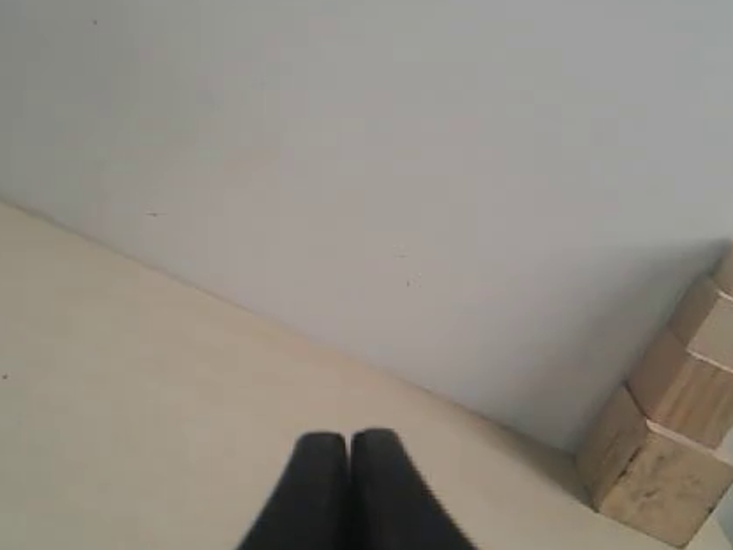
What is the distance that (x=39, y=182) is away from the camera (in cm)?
64.3

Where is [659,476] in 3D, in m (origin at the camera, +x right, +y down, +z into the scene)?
(0.215, 0.148, 0.655)

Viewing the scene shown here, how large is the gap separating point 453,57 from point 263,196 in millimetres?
171

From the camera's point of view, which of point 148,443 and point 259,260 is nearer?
point 148,443

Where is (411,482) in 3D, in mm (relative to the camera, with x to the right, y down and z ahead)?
(5, 24, 100)

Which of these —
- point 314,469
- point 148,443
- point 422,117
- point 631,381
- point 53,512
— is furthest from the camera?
point 631,381

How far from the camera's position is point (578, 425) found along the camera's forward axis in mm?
713

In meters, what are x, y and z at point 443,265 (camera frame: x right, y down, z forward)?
(0.058, -0.007, 0.662)

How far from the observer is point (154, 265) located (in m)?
0.665

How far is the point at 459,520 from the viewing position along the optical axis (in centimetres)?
56.1

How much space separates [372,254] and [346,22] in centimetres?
17.2

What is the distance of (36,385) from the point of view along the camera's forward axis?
0.481 meters

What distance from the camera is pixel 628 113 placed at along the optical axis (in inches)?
24.14

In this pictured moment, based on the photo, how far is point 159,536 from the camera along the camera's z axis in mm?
424

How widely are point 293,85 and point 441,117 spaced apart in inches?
4.24

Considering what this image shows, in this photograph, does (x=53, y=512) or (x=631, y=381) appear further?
(x=631, y=381)

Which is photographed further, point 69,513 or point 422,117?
point 422,117

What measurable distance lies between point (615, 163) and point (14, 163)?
0.440 metres

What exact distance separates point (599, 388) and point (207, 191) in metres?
0.344

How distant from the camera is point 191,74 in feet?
2.005

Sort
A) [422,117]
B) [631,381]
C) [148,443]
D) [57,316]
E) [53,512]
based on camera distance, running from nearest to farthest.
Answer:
[53,512] → [148,443] → [57,316] → [422,117] → [631,381]

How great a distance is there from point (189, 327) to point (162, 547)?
0.222 meters

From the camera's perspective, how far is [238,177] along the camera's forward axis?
639mm
